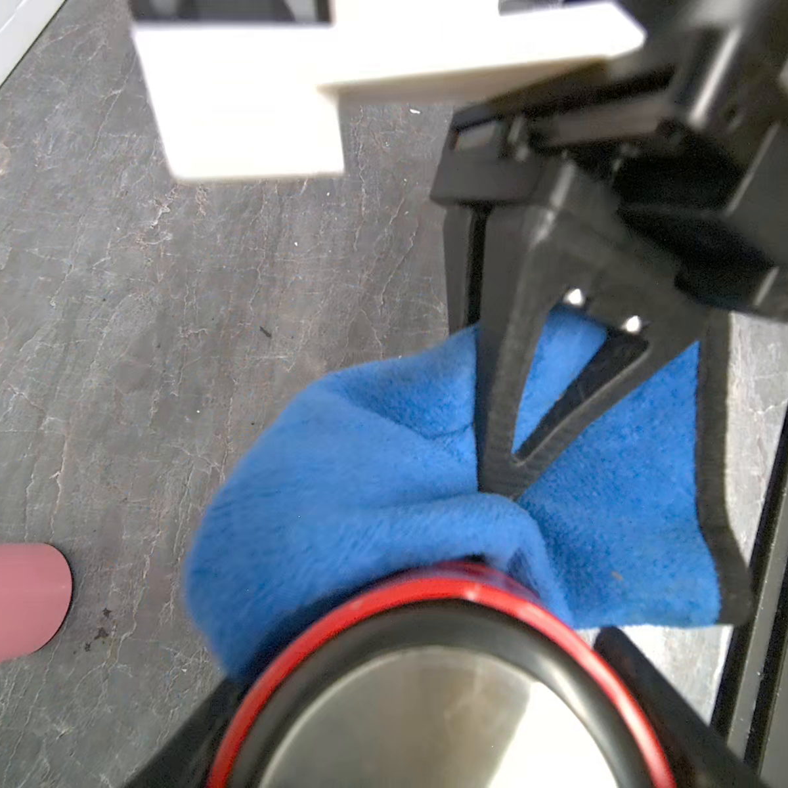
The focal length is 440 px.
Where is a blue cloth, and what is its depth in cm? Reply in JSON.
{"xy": [270, 556], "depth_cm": 7.9}
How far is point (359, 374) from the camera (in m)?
0.128
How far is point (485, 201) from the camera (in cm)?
11.2
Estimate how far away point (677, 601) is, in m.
0.123
